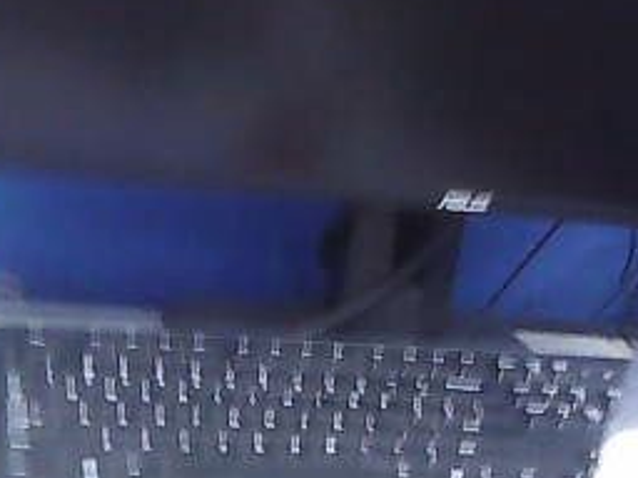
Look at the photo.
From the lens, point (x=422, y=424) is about 23.8 in away.
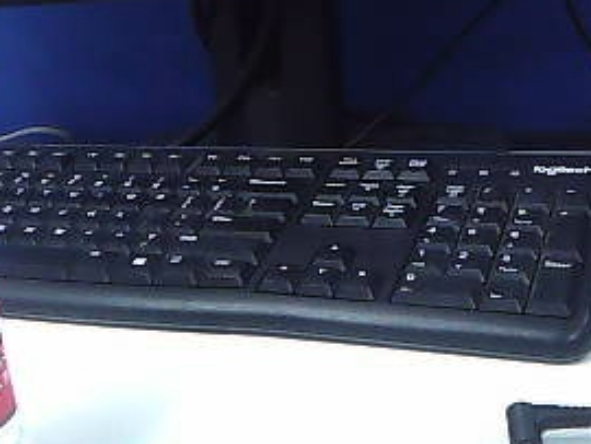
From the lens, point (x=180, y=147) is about 23.6 in away.
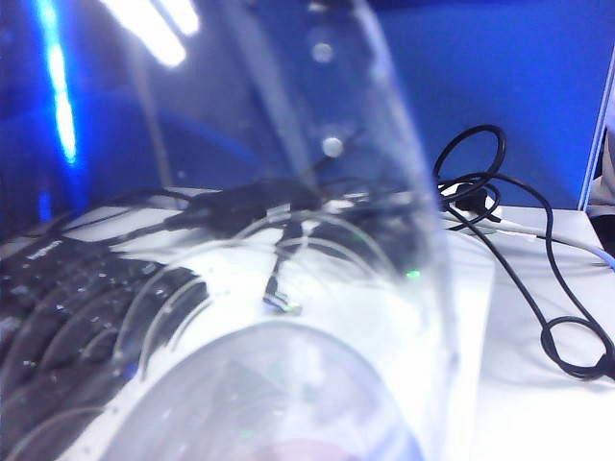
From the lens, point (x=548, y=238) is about 13.4 in away.
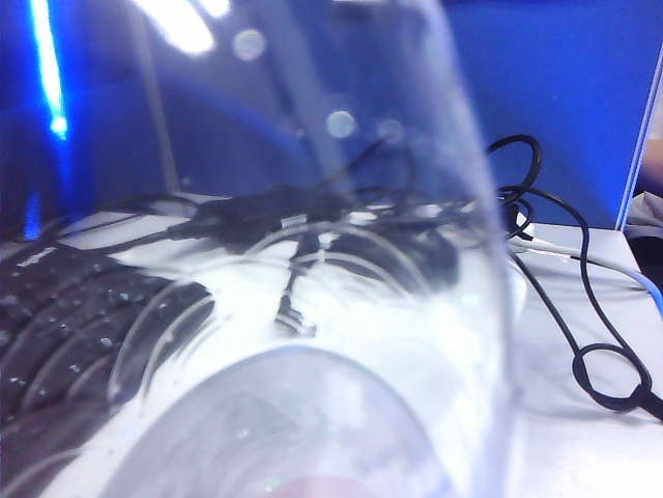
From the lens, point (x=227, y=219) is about 16.0 in away.
